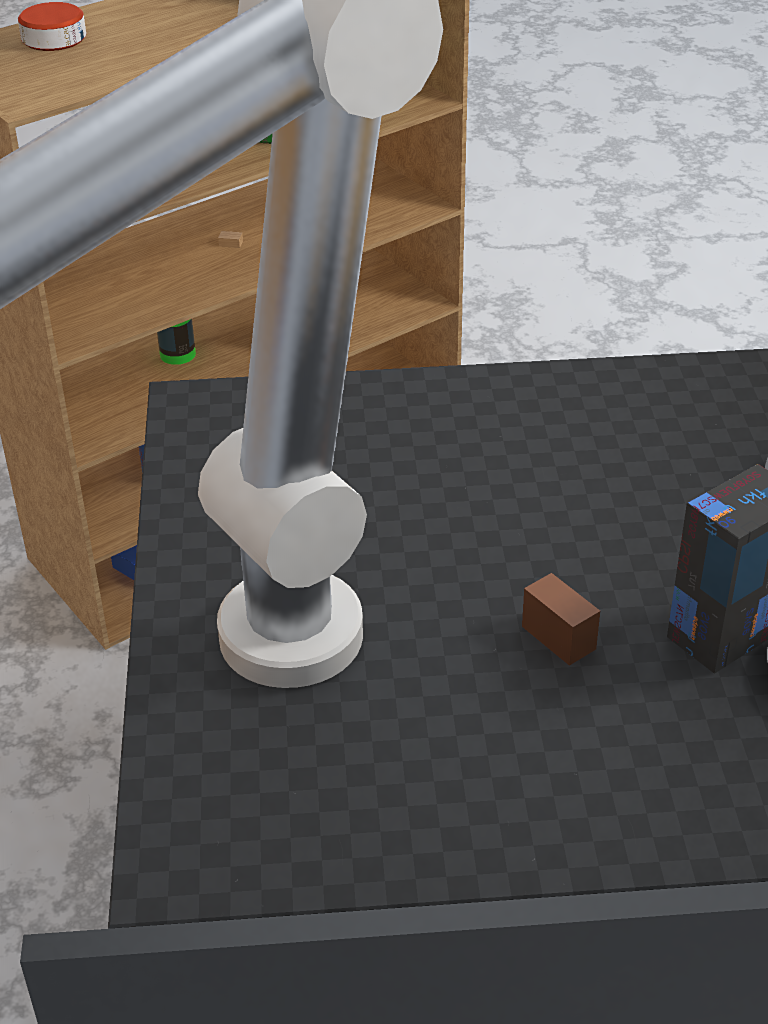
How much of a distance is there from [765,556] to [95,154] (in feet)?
2.356

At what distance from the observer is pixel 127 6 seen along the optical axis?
2.086 m

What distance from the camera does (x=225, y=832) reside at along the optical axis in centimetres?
132.0

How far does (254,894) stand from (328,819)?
9.8 cm

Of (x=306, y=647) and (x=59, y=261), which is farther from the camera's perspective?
(x=306, y=647)

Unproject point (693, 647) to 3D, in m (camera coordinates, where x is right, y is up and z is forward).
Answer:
(0.299, -0.131, 1.467)

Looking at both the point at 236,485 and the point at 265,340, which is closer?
the point at 265,340

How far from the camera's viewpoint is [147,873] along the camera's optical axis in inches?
50.69

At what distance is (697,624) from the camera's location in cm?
144.7

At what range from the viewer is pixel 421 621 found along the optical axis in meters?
1.518

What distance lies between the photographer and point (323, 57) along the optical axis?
108.8cm

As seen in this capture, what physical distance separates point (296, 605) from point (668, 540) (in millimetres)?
431

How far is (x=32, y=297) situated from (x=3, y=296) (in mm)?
1006

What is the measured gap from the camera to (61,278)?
7.257 feet

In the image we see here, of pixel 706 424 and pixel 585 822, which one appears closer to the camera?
pixel 585 822

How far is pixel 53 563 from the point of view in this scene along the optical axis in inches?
95.55

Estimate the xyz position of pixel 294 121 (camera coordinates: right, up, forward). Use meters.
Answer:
(-0.068, 0.298, 1.160)
